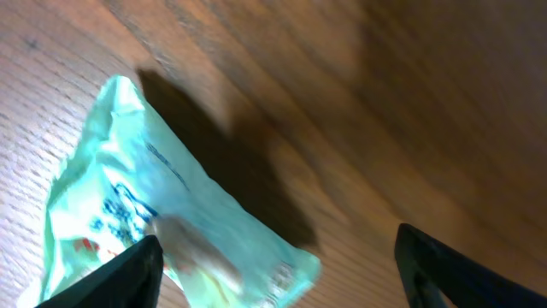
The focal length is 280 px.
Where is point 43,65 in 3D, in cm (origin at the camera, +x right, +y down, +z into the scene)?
(-9.3, -3.6, 11.2)

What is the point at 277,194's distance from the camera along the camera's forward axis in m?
0.143

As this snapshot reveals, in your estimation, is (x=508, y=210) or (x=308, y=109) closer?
(x=308, y=109)

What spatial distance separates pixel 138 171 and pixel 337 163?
0.306 ft

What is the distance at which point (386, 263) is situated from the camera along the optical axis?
0.165 meters

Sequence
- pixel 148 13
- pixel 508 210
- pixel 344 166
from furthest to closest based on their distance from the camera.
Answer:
pixel 508 210, pixel 344 166, pixel 148 13

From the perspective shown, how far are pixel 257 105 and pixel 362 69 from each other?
0.054 metres

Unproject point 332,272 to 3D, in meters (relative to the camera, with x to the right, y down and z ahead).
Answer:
(0.035, 0.069, 0.160)

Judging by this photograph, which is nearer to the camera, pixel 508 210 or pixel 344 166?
pixel 344 166

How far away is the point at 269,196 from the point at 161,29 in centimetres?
9.1

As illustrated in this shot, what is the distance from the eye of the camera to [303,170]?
0.465ft

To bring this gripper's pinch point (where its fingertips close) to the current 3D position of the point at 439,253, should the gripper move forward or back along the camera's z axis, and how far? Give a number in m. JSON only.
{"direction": "back", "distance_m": 0.023}

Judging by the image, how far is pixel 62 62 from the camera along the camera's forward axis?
4.45 inches

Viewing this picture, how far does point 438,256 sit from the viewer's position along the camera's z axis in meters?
0.071

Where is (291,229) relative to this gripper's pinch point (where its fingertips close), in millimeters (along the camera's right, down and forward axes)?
(11, 6, 54)

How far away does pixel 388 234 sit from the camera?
16.0cm

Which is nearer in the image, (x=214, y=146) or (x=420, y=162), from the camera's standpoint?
(x=214, y=146)

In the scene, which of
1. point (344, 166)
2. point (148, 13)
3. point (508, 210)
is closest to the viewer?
point (148, 13)

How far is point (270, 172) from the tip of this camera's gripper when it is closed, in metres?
0.051

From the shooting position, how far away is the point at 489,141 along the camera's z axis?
156 millimetres

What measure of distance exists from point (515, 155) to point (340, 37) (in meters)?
0.128

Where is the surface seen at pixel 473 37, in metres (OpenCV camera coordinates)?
(0.102, -0.059, 0.139)

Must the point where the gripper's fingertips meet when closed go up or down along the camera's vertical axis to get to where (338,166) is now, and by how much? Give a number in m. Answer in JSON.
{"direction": "up", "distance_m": 0.028}

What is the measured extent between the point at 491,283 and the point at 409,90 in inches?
4.12

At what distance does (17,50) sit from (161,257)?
0.329 ft

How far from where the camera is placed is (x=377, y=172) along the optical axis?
0.489ft

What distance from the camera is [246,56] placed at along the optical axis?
12.4cm
